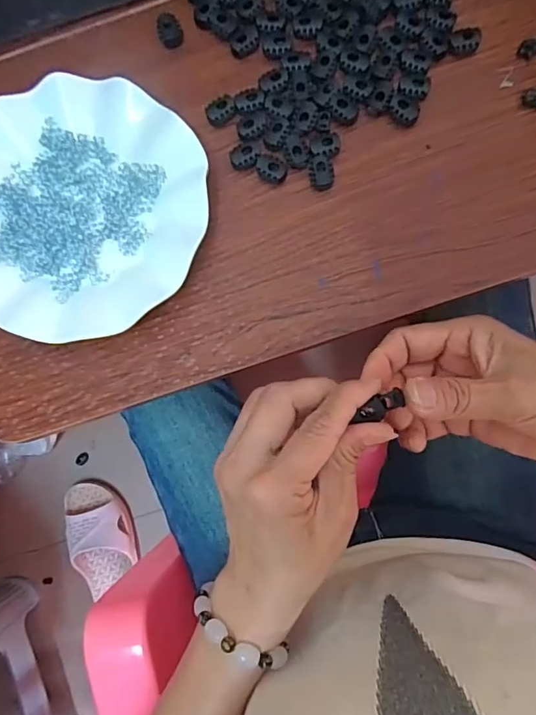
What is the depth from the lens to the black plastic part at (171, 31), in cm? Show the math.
Edge pixels: (170, 13), (170, 50)
Actual size across the view ≈ 2.8 cm
Size in pixels = 50 − 13 = 37 px
Focal length ≈ 490 px
Distance = focal length × actual size / size in pixels = 490 × 2.8 / 37 = 37.1 cm
